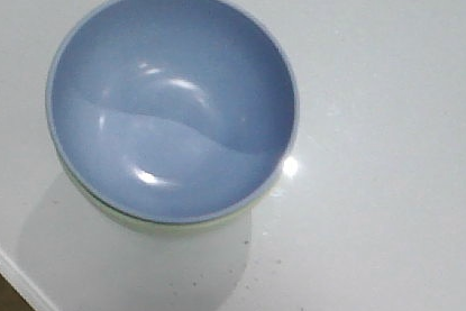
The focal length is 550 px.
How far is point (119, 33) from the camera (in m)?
0.316
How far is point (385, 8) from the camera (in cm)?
43.3
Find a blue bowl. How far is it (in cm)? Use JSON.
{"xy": [172, 93], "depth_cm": 35.0}
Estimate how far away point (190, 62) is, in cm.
34.3
